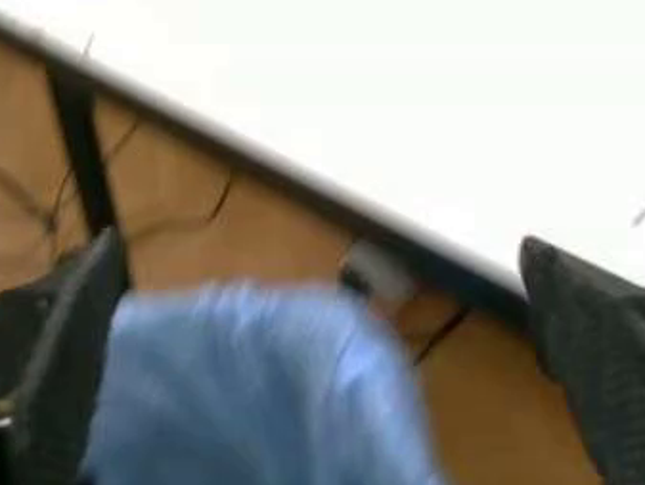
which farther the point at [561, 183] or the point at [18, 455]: the point at [561, 183]
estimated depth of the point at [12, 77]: 2.116 metres
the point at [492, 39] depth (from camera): 0.350 metres
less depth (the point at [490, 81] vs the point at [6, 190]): the point at [490, 81]
